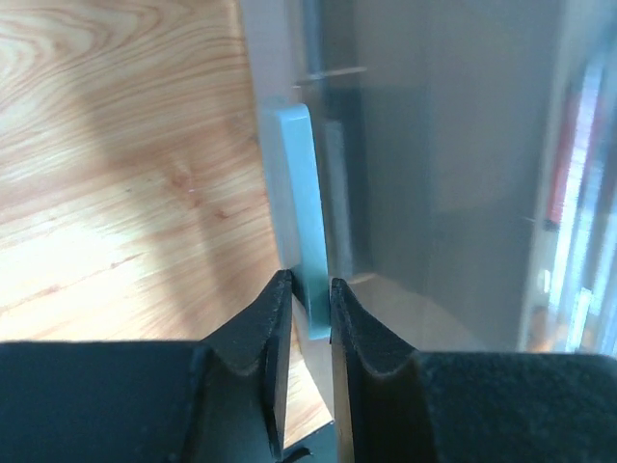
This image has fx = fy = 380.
Check whether the distance from the camera to the spot at (x=264, y=376) is below 11 centimetres.

yes

what depth is the spot at (x=114, y=181) at
Answer in centimetres. Tell me briefly.

Estimated at 22.9 centimetres.

Given the spot at (x=59, y=318) and the spot at (x=19, y=124), return the one closer to the camera. Answer in a sentence.

It looks like the spot at (x=19, y=124) is nearer.

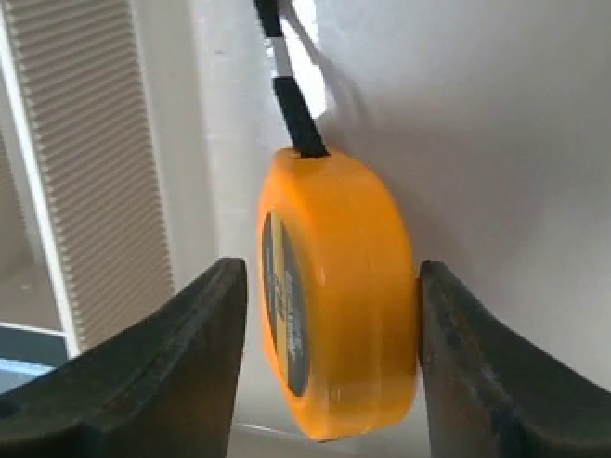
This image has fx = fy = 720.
Check whether the distance from the camera to the spot at (x=333, y=15) is below 28 centimetres.

yes

what depth is the spot at (x=504, y=164) at
Answer in centimetres. Tell me briefly.

Estimated at 15.8 centimetres.

Given the spot at (x=407, y=336) and the spot at (x=56, y=282), return the one closer to the camera. Answer in a sentence.

It looks like the spot at (x=407, y=336) is nearer.

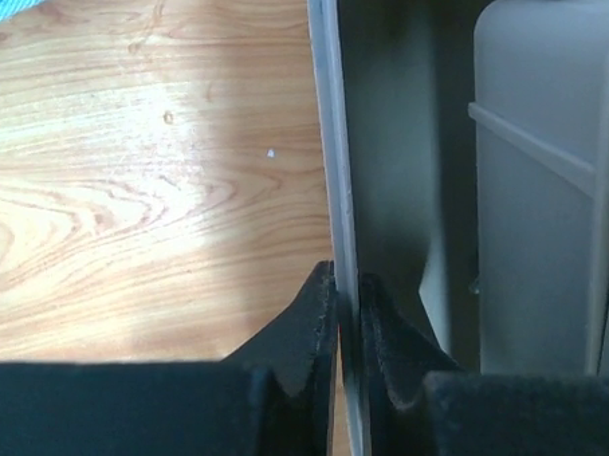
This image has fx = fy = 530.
Check whether the distance from the camera to the spot at (x=44, y=259) is below 10 centimetres.

no

what depth is the spot at (x=77, y=32) at
Answer in centimetres. Tell me briefly.

Estimated at 18.9 centimetres.

Given the spot at (x=107, y=70) and the spot at (x=317, y=205), return the one closer to the camera. Answer in a sentence.

It looks like the spot at (x=107, y=70) is nearer.

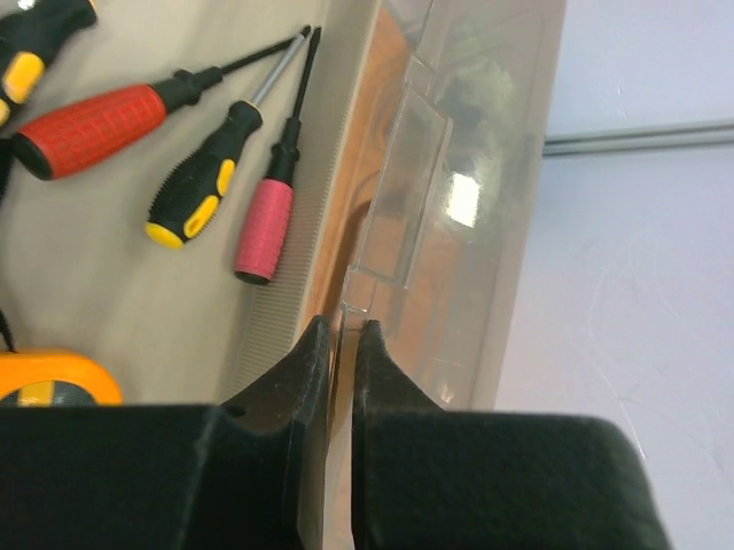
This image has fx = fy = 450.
Check whether the distance from the camera to the spot at (x=170, y=372) is below 20 centimetres.

no

what depth is the spot at (x=716, y=105) at
Answer in centimetres. Tell me briefly.

Estimated at 60.6 centimetres.

Given the spot at (x=305, y=89) and the spot at (x=147, y=359), return the one closer to the camera. Answer in a sentence.

It looks like the spot at (x=147, y=359) is nearer.

